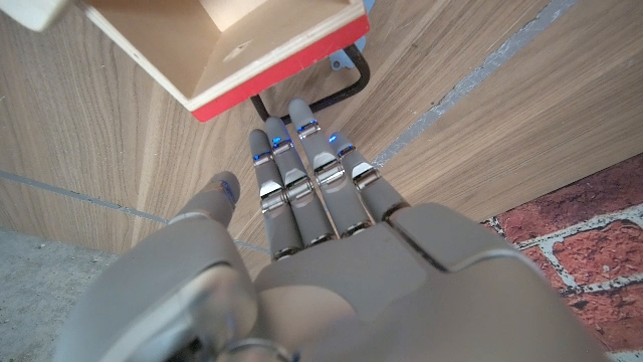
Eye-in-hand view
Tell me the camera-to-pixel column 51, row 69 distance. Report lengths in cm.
23

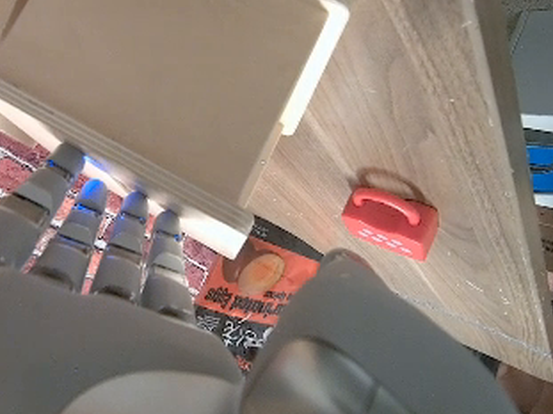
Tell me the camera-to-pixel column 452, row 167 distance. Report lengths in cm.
29

